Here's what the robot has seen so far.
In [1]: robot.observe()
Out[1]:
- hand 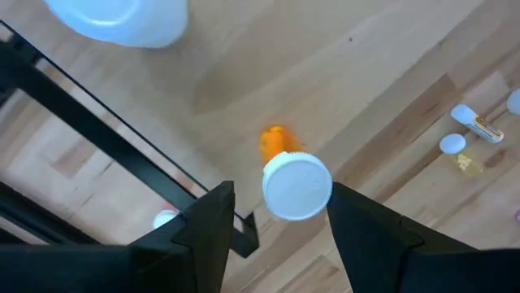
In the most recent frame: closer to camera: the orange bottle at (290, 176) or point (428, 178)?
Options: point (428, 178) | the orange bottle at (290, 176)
the orange bottle at (290, 176)
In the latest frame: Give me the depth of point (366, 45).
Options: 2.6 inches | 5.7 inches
5.7 inches
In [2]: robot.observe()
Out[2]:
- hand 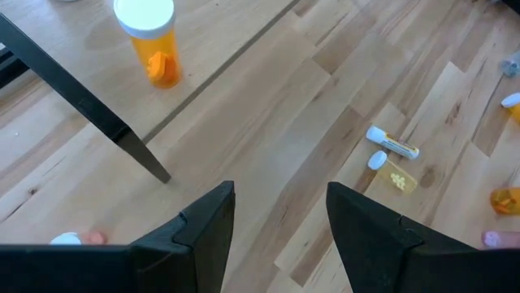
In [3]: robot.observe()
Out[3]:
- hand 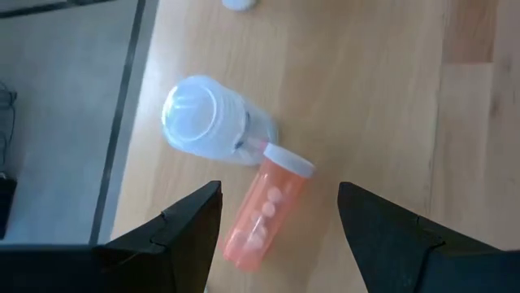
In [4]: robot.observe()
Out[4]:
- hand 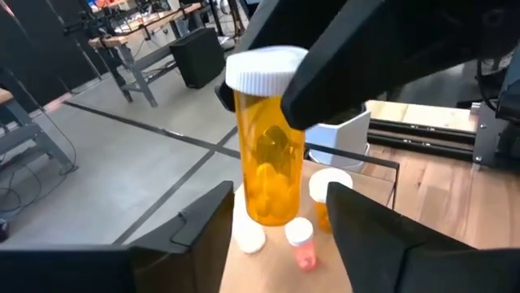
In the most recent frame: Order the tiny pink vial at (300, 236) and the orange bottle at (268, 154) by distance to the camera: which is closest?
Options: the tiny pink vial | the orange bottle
the orange bottle
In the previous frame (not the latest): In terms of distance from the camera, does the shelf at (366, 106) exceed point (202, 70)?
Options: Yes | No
No
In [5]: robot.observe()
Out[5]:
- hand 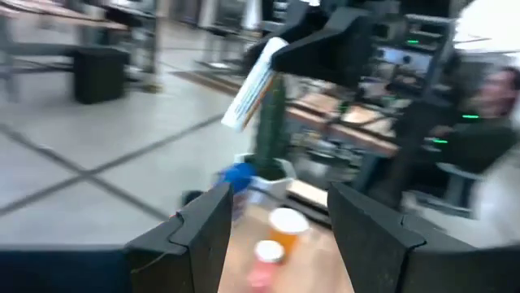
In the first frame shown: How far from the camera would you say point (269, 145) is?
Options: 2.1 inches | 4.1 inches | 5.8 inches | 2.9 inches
5.8 inches
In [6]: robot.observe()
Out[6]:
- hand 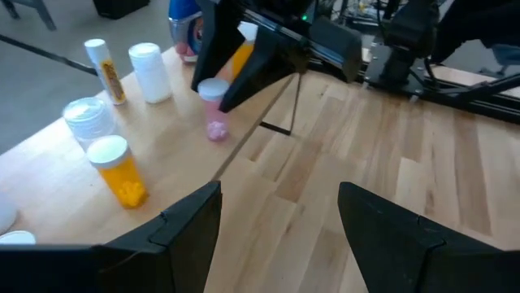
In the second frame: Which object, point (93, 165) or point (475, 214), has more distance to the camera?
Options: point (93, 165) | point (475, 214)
point (475, 214)
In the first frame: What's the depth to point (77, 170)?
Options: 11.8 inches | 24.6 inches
11.8 inches
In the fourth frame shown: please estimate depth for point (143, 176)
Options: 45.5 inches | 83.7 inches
83.7 inches
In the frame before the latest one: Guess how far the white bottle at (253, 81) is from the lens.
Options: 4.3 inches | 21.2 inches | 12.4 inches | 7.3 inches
7.3 inches
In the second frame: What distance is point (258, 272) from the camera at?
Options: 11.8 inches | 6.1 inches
11.8 inches
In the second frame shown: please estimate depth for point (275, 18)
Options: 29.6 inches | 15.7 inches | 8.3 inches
8.3 inches
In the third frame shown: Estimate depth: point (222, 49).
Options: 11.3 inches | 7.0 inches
7.0 inches
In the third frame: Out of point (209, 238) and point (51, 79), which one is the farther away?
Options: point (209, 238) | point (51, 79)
point (51, 79)
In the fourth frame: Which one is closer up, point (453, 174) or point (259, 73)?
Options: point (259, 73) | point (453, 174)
point (259, 73)
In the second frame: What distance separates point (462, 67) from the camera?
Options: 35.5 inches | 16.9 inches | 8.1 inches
16.9 inches
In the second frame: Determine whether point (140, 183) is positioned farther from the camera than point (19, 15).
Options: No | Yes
Yes
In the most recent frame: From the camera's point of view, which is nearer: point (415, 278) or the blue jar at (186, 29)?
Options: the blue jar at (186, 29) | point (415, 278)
point (415, 278)
